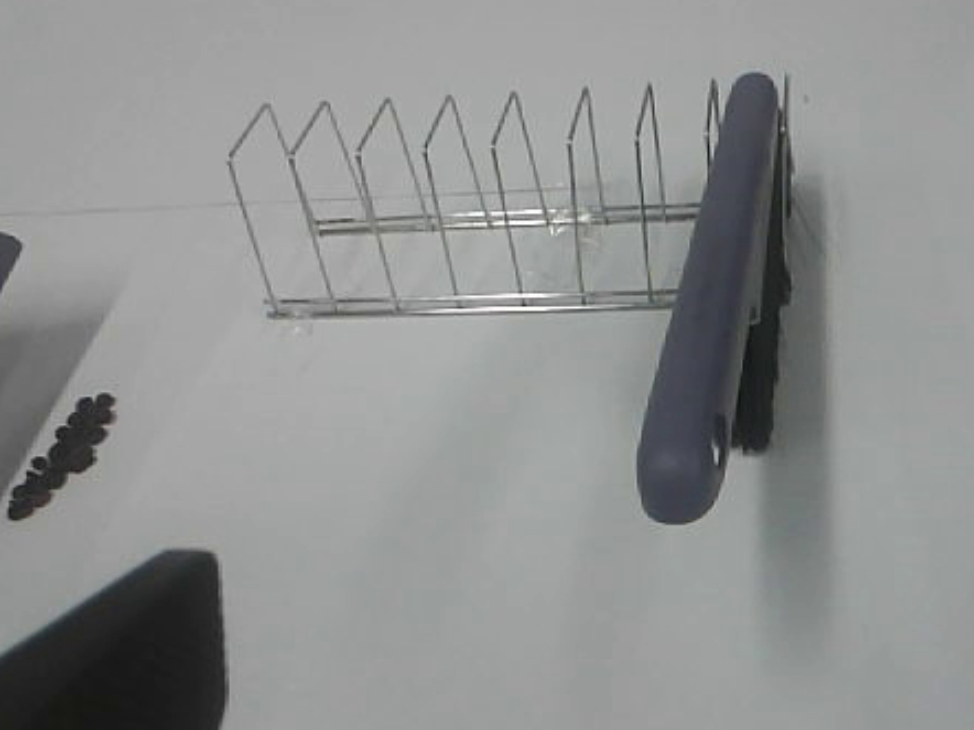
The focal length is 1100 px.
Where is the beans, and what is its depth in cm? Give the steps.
Pixel: (62, 455)
Edges: (18, 520), (113, 396)
Size in the image = sqrt((113 - 18)^2 + (520 - 396)^2) = 156 px
Physical size: about 8.2 cm
Depth = focal length * physical size / size in the image = 1100 * 8.2 / 156 = 57.8 cm
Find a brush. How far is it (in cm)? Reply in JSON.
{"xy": [706, 290], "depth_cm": 42.6}
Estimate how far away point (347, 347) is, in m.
0.61
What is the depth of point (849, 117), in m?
0.73
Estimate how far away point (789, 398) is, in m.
0.55
